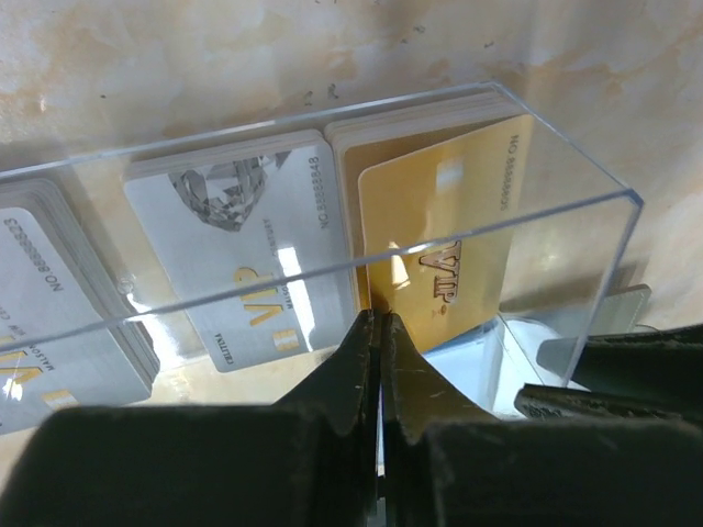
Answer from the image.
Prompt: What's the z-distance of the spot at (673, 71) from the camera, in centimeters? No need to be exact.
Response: 15 cm.

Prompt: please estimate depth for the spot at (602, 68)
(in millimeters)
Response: 146 mm.

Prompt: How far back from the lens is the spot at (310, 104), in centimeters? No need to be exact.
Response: 13 cm.

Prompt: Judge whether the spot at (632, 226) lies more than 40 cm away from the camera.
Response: No.

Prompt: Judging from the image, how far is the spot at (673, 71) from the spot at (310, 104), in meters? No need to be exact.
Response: 0.12 m.

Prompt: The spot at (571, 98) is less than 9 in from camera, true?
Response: Yes.

